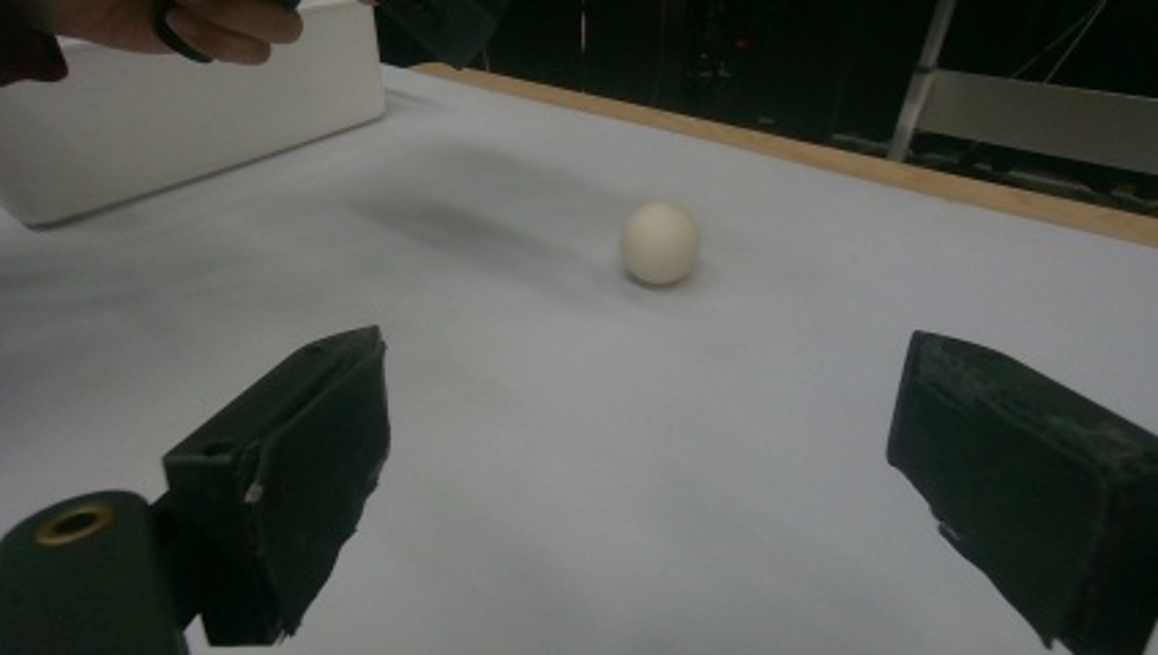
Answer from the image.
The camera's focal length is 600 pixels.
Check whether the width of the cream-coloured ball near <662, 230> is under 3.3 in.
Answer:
yes
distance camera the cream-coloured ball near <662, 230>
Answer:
Somewhere near 0.278 m.
